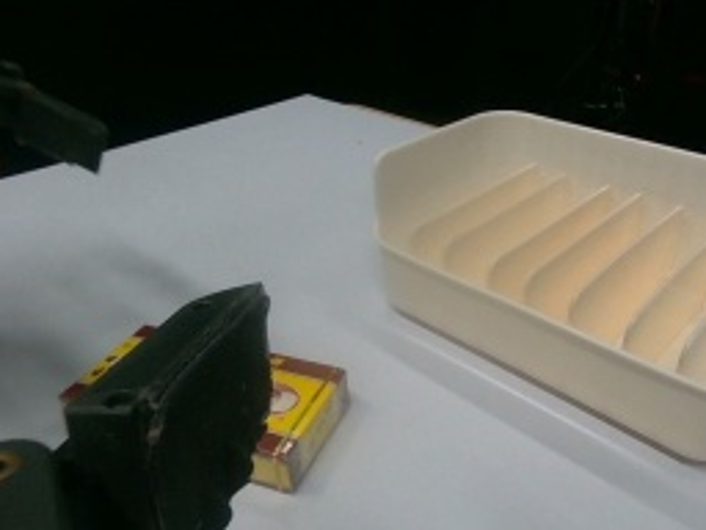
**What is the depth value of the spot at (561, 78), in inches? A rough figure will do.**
65 inches

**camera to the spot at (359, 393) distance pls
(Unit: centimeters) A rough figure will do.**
31 centimeters

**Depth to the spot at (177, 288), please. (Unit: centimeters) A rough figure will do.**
41 centimeters

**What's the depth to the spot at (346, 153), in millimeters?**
607 millimeters

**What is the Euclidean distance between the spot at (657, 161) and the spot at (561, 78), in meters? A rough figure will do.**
1.45 meters

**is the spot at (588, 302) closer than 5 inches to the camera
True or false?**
False

